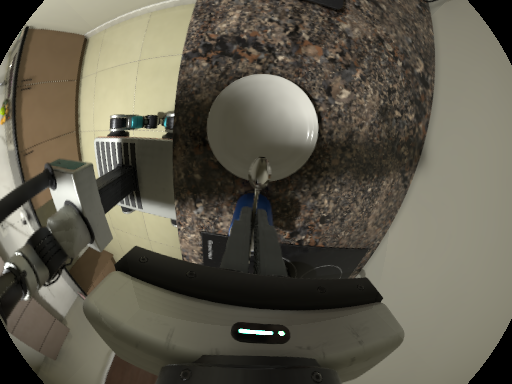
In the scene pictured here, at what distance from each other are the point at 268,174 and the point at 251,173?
0.86 inches

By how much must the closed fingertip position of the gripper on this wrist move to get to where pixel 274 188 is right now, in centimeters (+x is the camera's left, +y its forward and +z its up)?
(-4.2, 15.0, 3.8)

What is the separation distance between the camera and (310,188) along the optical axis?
35.3 cm

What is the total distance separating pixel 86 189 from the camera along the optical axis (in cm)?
29.8

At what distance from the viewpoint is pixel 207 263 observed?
462 millimetres

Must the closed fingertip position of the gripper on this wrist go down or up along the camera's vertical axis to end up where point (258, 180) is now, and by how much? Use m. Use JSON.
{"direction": "up", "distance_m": 0.045}

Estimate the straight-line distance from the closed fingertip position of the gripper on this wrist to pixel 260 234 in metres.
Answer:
0.068

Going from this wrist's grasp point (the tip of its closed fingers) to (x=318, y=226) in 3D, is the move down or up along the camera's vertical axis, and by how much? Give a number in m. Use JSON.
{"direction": "down", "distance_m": 0.054}

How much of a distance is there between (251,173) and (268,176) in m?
0.022

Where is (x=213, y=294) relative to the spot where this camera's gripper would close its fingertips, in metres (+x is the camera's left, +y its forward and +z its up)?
(0.012, -0.150, -0.008)

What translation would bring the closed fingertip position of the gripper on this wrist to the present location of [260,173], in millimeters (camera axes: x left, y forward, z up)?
(-10, 19, 55)

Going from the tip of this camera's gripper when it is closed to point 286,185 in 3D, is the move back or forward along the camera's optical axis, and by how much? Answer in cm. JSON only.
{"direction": "forward", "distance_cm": 14.6}

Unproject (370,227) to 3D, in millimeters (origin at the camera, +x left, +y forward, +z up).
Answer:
(-318, 398, -98)

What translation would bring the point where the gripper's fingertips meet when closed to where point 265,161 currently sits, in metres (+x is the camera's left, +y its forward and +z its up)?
(-0.016, 0.018, 0.071)

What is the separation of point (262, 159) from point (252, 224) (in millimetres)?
86

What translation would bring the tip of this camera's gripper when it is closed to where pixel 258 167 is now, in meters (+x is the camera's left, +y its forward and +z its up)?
(-0.007, 0.020, 0.063)

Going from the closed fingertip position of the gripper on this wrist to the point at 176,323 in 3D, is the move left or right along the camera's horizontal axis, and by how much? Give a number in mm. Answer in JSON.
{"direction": "left", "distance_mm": 21}

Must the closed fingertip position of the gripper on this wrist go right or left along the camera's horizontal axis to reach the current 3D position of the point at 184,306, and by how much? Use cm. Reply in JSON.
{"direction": "left", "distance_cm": 2.0}

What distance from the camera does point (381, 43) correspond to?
196mm

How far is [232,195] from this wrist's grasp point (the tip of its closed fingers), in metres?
0.169
